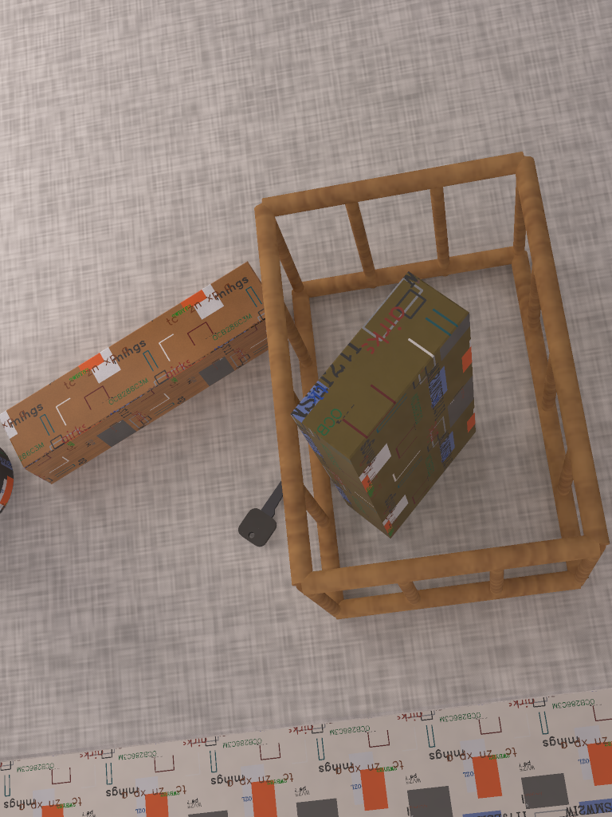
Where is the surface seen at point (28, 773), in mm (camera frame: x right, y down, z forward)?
(-412, 541, 1555)

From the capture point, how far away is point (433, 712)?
4.870ft

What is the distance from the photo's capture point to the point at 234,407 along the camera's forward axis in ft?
2.319

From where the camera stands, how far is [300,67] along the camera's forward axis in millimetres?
777

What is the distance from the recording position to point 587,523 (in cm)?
51.6

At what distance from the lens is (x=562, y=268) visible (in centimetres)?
69.7

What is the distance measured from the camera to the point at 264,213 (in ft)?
1.955

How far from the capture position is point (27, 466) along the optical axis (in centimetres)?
67.0

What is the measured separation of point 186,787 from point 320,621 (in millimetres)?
967

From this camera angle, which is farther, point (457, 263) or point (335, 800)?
point (335, 800)

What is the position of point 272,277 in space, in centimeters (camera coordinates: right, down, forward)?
(-1.9, -7.3, 58.3)

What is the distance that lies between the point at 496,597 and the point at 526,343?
0.164 meters

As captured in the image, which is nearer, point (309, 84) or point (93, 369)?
point (93, 369)

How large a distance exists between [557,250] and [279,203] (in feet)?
0.693

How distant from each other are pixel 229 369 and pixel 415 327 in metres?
0.246

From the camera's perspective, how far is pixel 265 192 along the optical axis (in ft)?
2.464

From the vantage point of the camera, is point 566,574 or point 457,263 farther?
point 457,263
